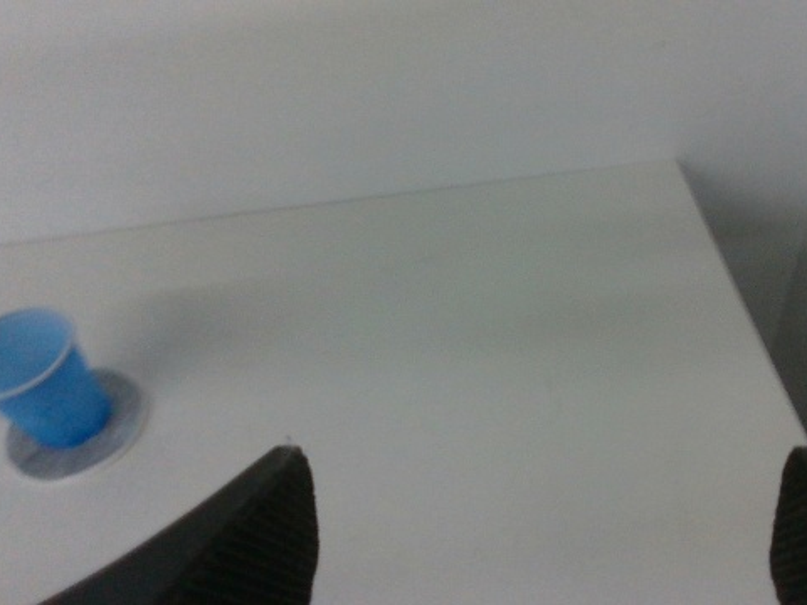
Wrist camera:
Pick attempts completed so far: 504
Q1. Lateral offset direction of the cup located at (36,378) relative to the TCP: left or right?
A1. left

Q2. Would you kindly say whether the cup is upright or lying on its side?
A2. Upright

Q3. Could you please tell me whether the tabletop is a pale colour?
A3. Yes, the tabletop is a pale, whitish colour.

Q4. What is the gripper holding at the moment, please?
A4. Nothing

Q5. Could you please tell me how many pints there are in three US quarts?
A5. There are six US pints in three US quarts.

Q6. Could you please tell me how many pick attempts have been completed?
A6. 504 pick attempts

